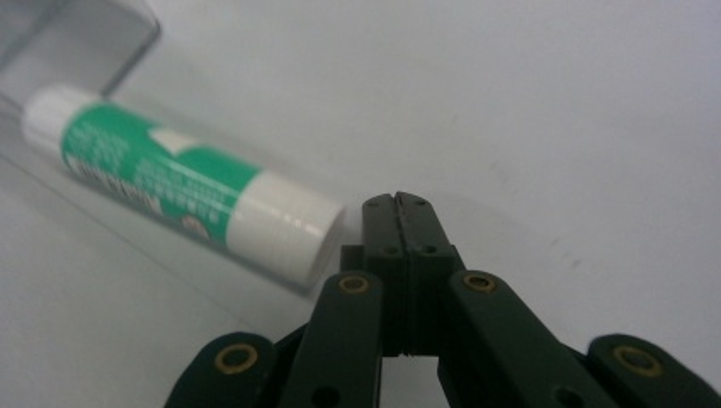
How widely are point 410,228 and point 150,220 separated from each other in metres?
0.09

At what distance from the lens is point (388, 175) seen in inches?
5.01

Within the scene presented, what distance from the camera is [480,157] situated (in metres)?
0.13

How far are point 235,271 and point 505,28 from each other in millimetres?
134

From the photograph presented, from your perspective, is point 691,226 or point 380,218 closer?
point 380,218

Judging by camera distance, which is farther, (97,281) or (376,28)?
(376,28)

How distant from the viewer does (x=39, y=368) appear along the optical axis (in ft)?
0.36

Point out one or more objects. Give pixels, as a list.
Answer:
- clear plastic holder (53,41)

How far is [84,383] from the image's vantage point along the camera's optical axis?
0.11m

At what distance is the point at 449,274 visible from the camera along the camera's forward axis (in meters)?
0.08

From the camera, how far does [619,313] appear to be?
0.12 m

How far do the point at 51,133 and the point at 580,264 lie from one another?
0.577 ft

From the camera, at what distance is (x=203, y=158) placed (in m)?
0.11

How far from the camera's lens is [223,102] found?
0.13 meters

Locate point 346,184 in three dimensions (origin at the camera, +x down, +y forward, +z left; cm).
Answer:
(-0.6, 12.6, 0.5)

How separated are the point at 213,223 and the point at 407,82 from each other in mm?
84

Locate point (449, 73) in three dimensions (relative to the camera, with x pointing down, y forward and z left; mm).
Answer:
(-48, 137, -33)

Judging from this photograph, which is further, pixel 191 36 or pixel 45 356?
pixel 191 36
